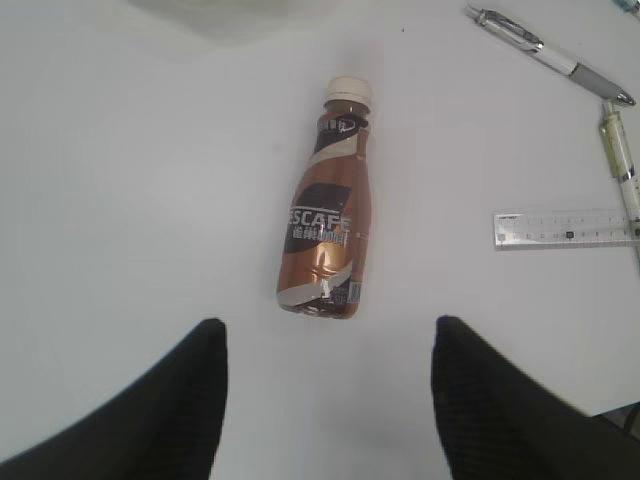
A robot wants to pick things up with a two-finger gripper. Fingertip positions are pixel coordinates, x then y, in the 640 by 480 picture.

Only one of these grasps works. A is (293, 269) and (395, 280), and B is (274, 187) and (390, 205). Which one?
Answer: B

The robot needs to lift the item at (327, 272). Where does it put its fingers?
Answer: [[280, 187], [384, 205]]

